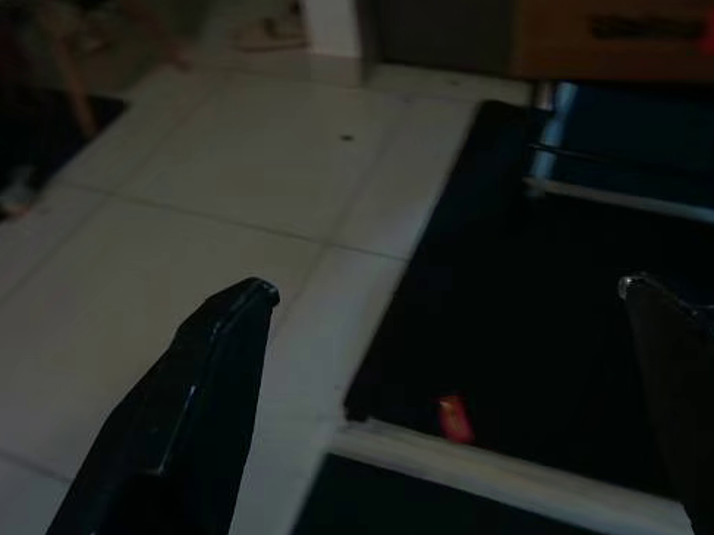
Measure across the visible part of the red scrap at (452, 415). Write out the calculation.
Physical size ≈ 7.3 cm
Endpoints: (448, 397), (460, 443)
Apparent size = √((460 − 448)² + (443 − 397)²) = 48 px
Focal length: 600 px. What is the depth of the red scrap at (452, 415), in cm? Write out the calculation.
Distance from the camera = focal length × physical size / apparent size = 600 × 7.3 / 48 = 91.2 cm
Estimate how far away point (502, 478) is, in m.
0.835
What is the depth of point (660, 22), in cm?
76.8
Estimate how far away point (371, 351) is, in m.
1.014
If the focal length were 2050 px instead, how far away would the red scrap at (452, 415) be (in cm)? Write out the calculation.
Distance from the camera = focal length × physical size / apparent size = 2050 × 7.3 / 48 = 311.8 cm
